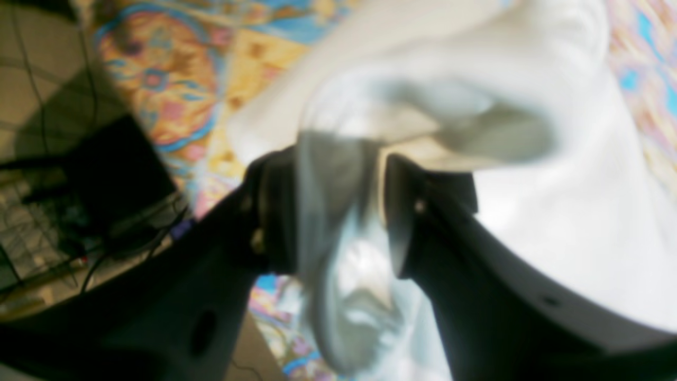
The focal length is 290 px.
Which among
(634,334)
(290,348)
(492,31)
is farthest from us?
(290,348)

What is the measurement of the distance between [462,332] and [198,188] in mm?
163

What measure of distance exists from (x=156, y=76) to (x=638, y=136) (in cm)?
27.2

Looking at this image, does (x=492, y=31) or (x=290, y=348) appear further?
(x=290, y=348)

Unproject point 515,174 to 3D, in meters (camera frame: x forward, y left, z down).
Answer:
(0.153, -0.094, -0.009)

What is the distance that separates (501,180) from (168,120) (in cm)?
19.3

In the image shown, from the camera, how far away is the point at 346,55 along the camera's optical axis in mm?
150

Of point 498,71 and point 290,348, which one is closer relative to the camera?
point 498,71

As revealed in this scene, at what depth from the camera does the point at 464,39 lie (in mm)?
145

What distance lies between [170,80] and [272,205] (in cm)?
13.7

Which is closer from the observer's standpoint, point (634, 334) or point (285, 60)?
point (634, 334)

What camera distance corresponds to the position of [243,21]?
0.161 meters

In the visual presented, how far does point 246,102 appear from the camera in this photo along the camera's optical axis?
168 millimetres

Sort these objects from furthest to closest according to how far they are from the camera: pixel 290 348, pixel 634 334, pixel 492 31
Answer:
pixel 290 348 → pixel 492 31 → pixel 634 334

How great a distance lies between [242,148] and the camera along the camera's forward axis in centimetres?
17.2

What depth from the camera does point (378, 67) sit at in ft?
0.482

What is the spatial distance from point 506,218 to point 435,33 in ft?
0.340

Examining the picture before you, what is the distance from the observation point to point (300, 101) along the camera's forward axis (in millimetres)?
155

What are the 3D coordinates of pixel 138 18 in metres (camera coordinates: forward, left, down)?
(0.166, 0.116, -0.100)

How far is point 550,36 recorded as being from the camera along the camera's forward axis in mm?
145

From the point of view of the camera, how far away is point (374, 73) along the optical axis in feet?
0.481

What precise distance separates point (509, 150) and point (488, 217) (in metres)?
0.037

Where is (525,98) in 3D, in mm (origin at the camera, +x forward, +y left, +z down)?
(145, -94, -47)
